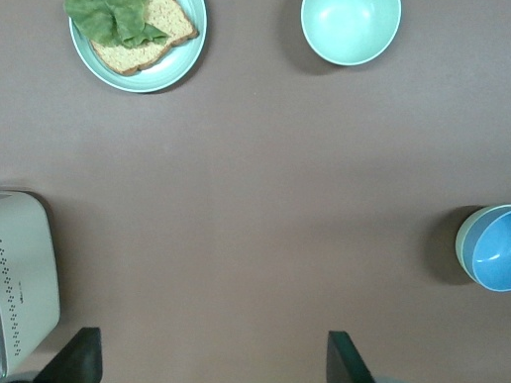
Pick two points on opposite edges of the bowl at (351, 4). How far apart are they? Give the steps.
Physical span ≈ 13.3 cm
Edges: (301, 15), (400, 15)
Apparent span = 400 - 301 = 99 px
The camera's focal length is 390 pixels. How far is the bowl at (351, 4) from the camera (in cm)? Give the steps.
Distance = focal length · physical span / apparent span = 390 · 13.3 / 99 = 52.4 cm
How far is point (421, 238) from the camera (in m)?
0.633
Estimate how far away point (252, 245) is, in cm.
63.8
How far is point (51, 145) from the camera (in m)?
0.609
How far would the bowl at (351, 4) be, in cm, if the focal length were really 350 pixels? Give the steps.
Distance = focal length · physical span / apparent span = 350 · 13.3 / 99 = 47.0 cm
